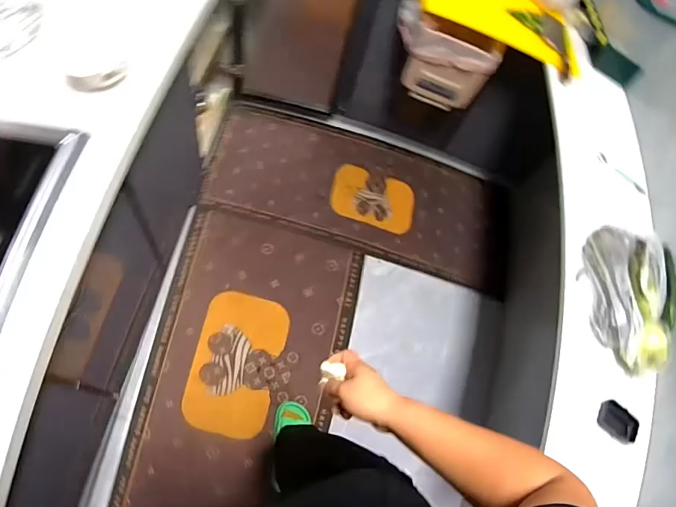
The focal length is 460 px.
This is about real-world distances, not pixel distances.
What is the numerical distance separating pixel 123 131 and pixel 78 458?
3.185 feet

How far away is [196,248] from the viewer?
55.78 inches

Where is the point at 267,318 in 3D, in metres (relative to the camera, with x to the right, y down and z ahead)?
(-0.212, 0.198, 1.381)

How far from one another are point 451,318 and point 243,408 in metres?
0.741

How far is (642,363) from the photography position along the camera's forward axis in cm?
70.2

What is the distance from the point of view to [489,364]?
4.755 feet

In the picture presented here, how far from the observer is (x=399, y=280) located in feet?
5.036

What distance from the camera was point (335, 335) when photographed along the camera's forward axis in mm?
1419

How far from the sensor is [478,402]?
1363 millimetres

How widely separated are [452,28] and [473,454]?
108.8 cm

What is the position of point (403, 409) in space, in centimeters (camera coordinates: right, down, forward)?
(7.4, 15.9, 46.6)

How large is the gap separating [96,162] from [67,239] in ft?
0.469

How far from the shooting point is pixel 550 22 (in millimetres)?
1095

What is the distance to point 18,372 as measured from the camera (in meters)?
0.538

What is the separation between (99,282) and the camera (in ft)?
4.350

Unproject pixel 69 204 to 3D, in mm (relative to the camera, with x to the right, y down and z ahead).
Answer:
(-416, -91, 641)

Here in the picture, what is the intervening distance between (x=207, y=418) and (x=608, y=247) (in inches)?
43.82
